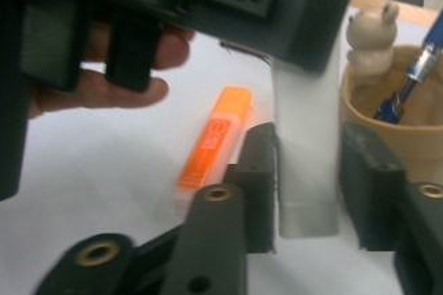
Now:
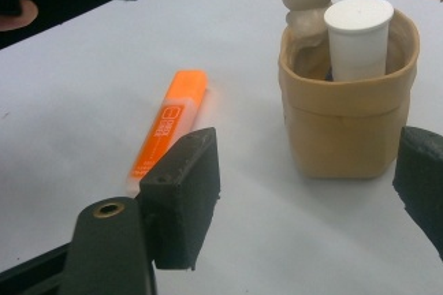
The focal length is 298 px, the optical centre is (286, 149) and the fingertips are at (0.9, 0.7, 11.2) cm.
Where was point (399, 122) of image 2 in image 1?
out of view
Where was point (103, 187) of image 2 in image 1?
[150, 194]
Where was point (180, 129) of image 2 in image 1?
[226, 144]
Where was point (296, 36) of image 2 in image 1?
[356, 73]
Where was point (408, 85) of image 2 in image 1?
out of view
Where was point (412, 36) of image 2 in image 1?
out of view
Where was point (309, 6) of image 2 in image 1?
[372, 47]
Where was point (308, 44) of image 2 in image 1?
[366, 81]
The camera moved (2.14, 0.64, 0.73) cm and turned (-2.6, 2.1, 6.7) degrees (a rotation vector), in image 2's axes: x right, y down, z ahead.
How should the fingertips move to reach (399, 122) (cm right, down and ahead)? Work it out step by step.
Same point in image 1: out of view, so can't triangulate
Depth by eye ≈ 14.9 cm
Right of the camera = (x - centre x) * depth / focal length = (399 - 286) * 14.9 / 298 = 5.7 cm
Down from the camera = (y - centre y) * depth / focal length = (122 - 149) * 14.9 / 298 = -1.4 cm
Offset = (right, down, depth) - fingertips = (5.7, -1.4, 14.9) - (0.9, 0.7, 11.2) = (4.8, -2.1, 3.7) cm
Between the fingers? no
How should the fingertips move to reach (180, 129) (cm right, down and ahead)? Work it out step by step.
Same point in image 1: (226, 144)
Lens distortion: small
Without the rotation = (226, 144) rotated by (2.6, -2.1, -6.7) degrees = (214, 138)
Shift in x = 214 - 180 = 34 px
Pixels from centre = 214 - 286 = -72 px
Depth = (focal length * move right - pixels from centre * move ahead) / shift = (298 * 2.14 - (-72) * 0.73) / 34 = (637.72 - (-52.56)) / 34 = 690.28 / 34 = 20.3 cm
Right of the camera = (x - centre x) * depth / focal length = (180 - 286) * 20.3 / 298 = -7.2 cm
Down from the camera = (y - centre y) * depth / focal length = (129 - 149) * 20.3 / 298 = -1.4 cm
Offset = (right, down, depth) - fingertips = (-7.2, -1.4, 20.3) - (0.9, 0.7, 11.2) = (-8.1, -2.1, 9.1) cm
Between the fingers? no
